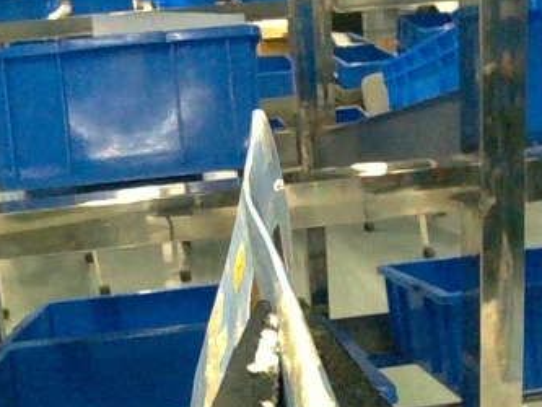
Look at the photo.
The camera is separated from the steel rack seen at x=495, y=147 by 21 inches.
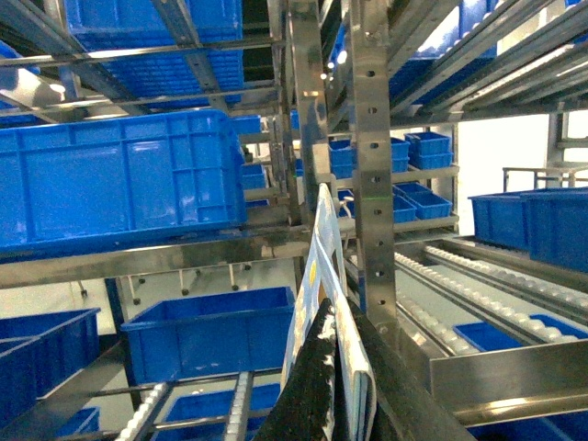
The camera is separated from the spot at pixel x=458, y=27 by 29 inches.
